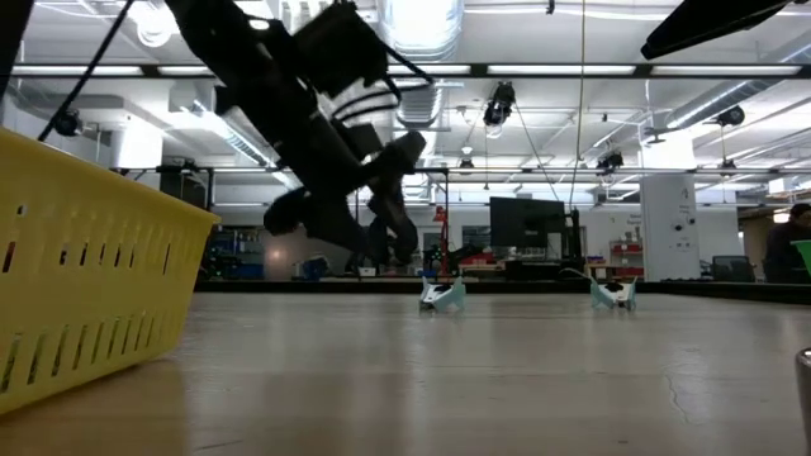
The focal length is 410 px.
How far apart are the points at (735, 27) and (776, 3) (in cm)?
6.9
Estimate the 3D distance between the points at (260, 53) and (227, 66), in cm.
3.6
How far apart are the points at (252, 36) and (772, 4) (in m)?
0.382
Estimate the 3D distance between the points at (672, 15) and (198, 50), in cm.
36.0
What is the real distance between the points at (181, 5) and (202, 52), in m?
0.042
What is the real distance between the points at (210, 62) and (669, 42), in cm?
36.6
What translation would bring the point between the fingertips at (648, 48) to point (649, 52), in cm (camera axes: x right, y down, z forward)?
1.1, -0.4, 1.7
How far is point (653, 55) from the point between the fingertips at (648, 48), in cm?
2.1
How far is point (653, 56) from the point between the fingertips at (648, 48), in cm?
2.1
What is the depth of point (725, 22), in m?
0.253
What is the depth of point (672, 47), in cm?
31.1
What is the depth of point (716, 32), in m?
0.301
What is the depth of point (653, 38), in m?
0.277
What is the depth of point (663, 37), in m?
0.274
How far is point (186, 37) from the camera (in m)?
0.350
